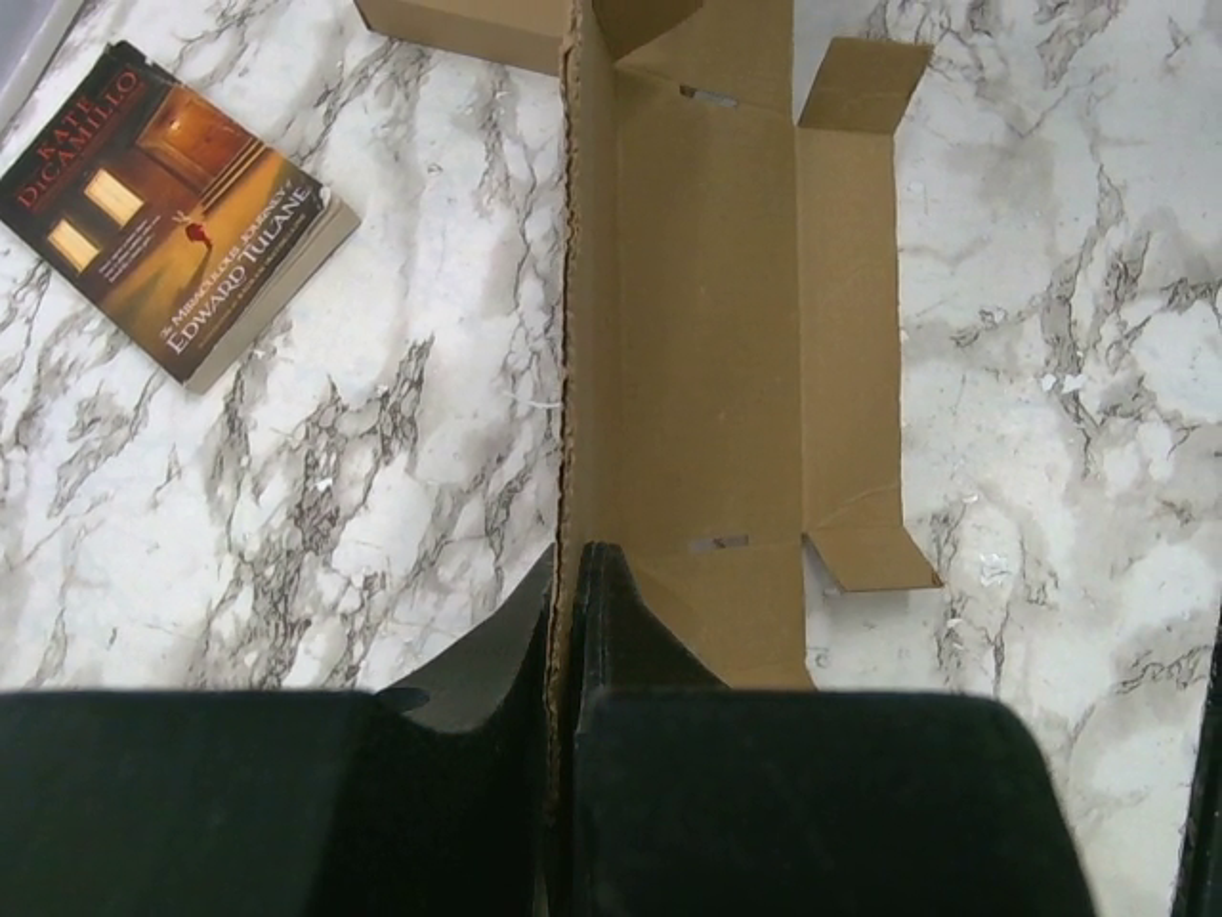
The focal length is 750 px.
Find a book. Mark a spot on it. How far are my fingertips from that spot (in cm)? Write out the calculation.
Where the fingertips would meet: pixel (581, 561), depth ≈ 14.9 cm
Book: pixel (184, 228), depth ≈ 40.5 cm
Ahead = object depth - fingertip depth = 40.5 - 14.9 = 25.6 cm
Right of the fingertips ≈ -23.0 cm
Down from the fingertips ≈ -15.0 cm
Total distance = √(ahead² + right² + down²) = √(25.6² + (-23.0)² + (-15.0)²) = 37.5 cm
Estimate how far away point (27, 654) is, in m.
0.369
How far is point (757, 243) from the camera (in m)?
0.295
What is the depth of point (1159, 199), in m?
0.355
